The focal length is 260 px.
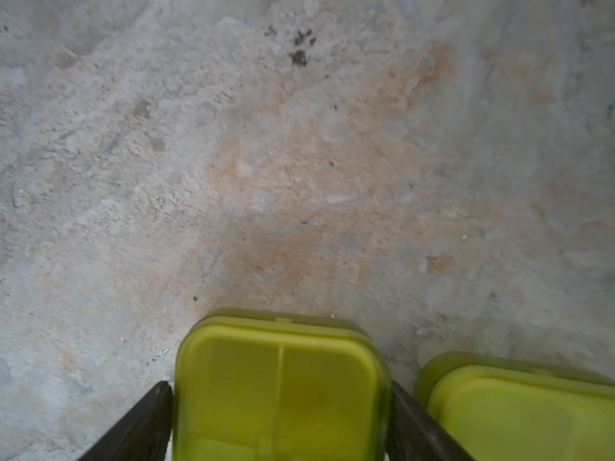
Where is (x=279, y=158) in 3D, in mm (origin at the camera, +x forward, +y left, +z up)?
(97, 11, 24)

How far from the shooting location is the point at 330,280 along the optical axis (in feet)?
0.33

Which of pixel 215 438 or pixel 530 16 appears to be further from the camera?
pixel 530 16

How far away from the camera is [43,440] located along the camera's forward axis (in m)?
0.10

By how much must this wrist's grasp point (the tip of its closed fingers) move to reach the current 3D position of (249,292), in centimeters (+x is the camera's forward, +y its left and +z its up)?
(0.7, 1.1, 3.2)

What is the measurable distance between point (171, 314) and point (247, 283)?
0.03 meters

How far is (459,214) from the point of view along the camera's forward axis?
0.10 meters

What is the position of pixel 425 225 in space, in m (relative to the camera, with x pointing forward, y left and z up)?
(0.100, -0.041, 0.001)

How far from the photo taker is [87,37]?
0.300ft

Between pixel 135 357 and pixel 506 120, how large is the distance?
0.532ft

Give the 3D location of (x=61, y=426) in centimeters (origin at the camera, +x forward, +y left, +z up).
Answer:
(9.8, 11.0, -8.2)

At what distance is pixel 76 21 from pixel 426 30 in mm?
127

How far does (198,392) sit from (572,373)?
129mm

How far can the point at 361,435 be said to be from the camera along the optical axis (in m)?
0.08

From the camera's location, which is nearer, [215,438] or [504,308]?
[215,438]

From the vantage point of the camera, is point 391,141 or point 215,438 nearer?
point 215,438

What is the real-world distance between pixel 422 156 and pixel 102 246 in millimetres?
127

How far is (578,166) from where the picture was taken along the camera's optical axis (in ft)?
0.33

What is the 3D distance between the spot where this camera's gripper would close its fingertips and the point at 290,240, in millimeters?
52

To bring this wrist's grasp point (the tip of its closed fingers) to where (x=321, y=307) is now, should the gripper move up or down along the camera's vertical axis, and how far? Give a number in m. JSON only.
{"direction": "up", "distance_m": 0.028}

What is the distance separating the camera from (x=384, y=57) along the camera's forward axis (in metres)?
0.10

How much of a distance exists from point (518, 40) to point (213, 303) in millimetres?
136

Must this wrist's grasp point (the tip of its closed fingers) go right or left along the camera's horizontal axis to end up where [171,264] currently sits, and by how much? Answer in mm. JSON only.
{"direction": "left", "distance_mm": 42}

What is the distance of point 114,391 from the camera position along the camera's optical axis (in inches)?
3.86

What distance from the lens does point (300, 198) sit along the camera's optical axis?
98 mm
